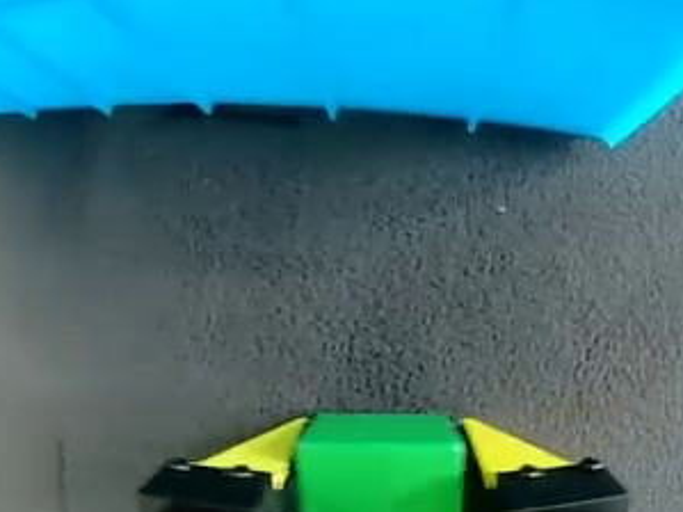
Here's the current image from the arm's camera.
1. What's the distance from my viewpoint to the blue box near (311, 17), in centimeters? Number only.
7.6
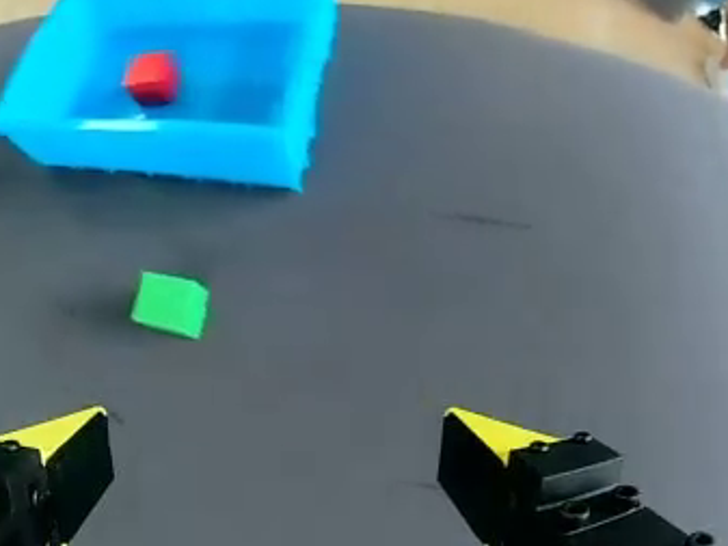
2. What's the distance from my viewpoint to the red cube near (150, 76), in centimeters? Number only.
27.8
